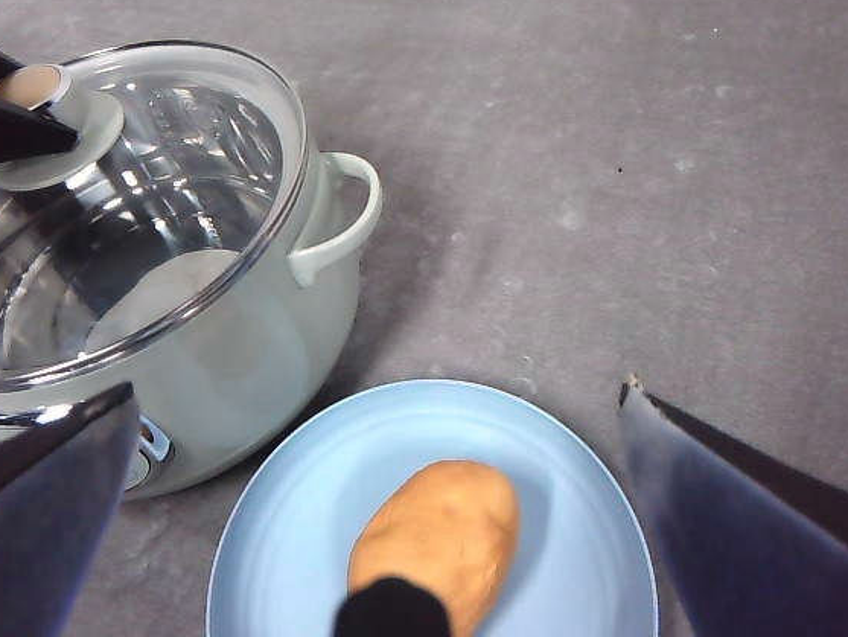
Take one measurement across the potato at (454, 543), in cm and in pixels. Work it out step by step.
Real span ≈ 6.0 cm
Edges: (377, 510), (509, 567)
Span in the image = √((509 - 377)² + (567 - 510)²) = 144 px
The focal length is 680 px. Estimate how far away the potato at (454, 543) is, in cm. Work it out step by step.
Distance = focal length · real span / span in the image = 680 · 6.0 / 144 = 28.3 cm
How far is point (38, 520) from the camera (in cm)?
9.6
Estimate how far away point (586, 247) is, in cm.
44.3
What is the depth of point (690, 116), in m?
0.499
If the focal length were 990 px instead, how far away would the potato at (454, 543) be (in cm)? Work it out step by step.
Distance = focal length · real span / span in the image = 990 · 6.0 / 144 = 41.2 cm
